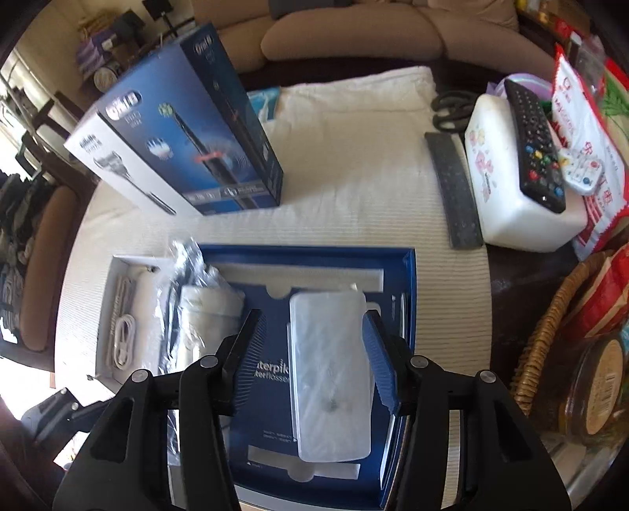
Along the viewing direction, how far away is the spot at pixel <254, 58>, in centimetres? Relative to the camera, the spot at pixel <254, 58> sits at a depth of 65.7 centimetres.
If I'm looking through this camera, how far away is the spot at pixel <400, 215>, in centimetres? The spot at pixel <400, 215> has a depth from the camera of 25.7 centimetres.
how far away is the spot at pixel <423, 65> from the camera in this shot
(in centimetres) The range from the camera to the spot at pixel <423, 65> is 57.9 centimetres.
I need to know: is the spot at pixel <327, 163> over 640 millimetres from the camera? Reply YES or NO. NO
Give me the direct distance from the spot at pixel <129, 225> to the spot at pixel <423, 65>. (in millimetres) The distance from the spot at pixel <129, 225> to the spot at pixel <423, 65> is 955 millimetres.
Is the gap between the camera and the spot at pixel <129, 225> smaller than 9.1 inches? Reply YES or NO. NO
